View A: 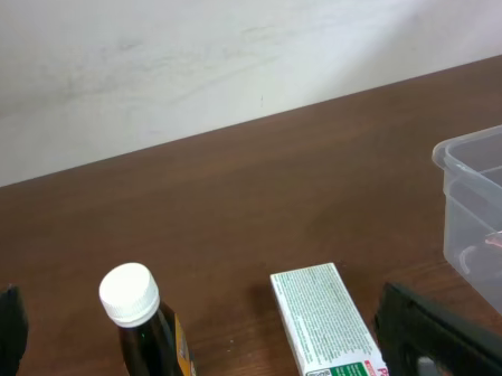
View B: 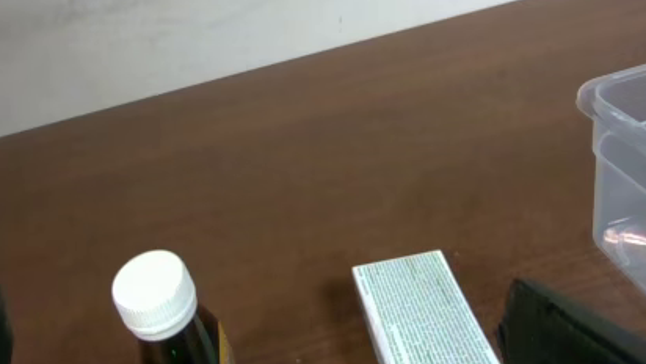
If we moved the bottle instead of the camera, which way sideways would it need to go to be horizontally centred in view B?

right

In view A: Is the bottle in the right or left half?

left

